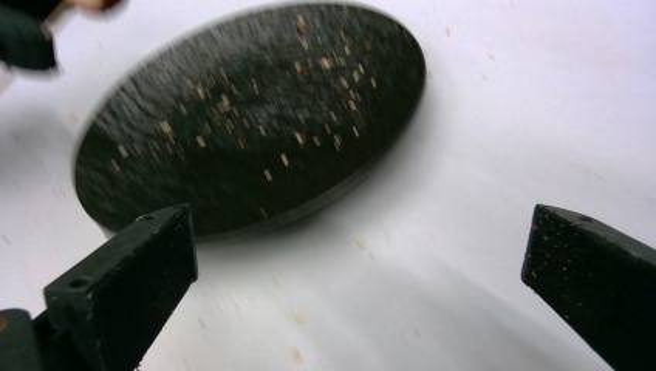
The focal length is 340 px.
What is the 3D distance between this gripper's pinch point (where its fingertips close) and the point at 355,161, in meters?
0.04

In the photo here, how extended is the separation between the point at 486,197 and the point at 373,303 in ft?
0.22

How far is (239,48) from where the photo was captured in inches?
9.83

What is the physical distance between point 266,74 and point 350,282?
0.502 feet

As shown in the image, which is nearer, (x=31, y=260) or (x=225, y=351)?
(x=225, y=351)

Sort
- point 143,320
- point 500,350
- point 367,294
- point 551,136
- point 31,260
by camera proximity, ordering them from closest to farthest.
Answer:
point 143,320 < point 500,350 < point 367,294 < point 551,136 < point 31,260

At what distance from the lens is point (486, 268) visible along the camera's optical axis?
128mm

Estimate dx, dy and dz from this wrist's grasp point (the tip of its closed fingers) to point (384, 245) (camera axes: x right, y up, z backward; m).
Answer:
(0.016, -0.019, -0.031)

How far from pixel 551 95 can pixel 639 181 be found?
6.1 cm

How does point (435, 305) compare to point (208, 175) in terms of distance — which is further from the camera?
point (208, 175)

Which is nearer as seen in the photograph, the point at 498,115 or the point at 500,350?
the point at 500,350

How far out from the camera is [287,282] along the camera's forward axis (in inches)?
5.62

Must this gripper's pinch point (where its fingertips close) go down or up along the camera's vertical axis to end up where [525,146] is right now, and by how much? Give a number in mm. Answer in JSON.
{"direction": "up", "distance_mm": 25}

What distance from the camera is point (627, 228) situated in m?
0.13

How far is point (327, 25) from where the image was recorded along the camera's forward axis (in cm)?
23.6

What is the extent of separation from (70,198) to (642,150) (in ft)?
1.00

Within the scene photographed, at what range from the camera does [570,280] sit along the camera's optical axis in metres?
0.07

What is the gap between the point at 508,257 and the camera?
0.13m

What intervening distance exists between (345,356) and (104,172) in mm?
161

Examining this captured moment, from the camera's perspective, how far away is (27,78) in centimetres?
34.1

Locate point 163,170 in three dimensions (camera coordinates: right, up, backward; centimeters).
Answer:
(-9.1, 0.8, -18.6)

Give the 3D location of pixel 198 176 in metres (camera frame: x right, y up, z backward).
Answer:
(-0.068, 0.004, -0.177)

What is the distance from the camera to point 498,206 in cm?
14.3

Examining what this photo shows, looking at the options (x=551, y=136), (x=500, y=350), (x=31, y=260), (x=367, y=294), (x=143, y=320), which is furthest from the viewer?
(x=31, y=260)

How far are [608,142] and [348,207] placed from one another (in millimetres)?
121

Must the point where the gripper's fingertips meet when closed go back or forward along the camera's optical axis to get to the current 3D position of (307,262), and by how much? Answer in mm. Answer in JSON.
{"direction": "forward", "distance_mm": 34}

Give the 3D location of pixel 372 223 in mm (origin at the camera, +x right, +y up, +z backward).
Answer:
(20, -17, -151)
